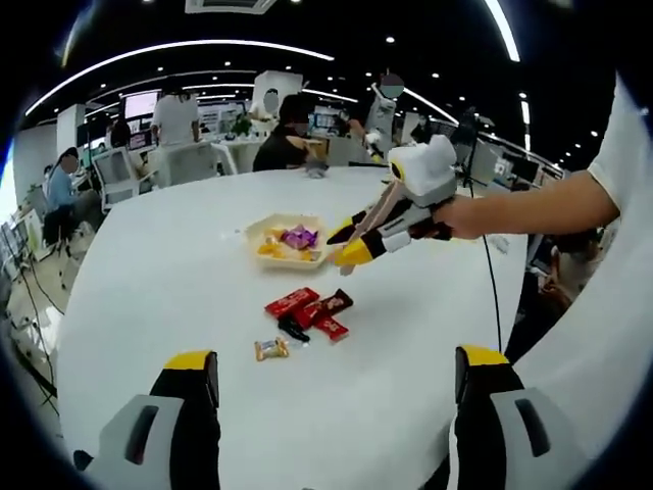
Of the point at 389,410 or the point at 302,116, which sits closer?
the point at 389,410

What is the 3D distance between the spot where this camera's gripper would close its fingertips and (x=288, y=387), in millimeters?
152

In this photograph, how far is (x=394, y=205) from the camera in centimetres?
26.3

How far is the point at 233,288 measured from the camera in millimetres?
340

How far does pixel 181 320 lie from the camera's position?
0.260 meters

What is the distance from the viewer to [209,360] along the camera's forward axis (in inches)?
3.24

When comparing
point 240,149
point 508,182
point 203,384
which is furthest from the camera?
point 508,182

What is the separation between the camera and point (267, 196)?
719mm

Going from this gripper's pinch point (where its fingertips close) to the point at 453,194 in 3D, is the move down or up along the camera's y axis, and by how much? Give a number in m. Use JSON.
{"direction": "up", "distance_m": 0.120}

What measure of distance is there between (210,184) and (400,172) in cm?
86.1

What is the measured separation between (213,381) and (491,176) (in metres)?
6.123

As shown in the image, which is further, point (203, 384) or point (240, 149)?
point (240, 149)

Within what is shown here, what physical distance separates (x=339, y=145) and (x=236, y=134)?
101.28 inches

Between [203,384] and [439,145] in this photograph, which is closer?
[203,384]

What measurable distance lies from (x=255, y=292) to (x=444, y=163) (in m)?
0.332

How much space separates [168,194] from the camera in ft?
2.228

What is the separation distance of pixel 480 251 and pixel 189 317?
2.527 feet

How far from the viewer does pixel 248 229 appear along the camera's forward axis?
45.3 centimetres

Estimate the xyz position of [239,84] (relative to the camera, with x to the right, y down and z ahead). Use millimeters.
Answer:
(-2607, -4645, 4296)

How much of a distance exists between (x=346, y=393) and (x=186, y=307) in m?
0.272

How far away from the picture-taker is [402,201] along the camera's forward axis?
0.865ft

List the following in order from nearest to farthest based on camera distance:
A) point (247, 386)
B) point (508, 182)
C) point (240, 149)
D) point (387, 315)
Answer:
point (247, 386) → point (387, 315) → point (240, 149) → point (508, 182)

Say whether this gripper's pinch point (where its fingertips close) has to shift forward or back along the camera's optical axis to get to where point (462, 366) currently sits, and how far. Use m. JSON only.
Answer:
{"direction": "back", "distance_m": 0.043}

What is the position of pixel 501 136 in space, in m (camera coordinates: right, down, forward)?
(4.407, -2.978, 3.744)

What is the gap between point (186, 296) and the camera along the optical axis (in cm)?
30.1

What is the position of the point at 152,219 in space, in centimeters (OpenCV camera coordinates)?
(-56.3, -9.6, 49.8)

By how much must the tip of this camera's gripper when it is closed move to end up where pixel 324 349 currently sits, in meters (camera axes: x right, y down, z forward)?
(-0.008, 0.083, 0.146)
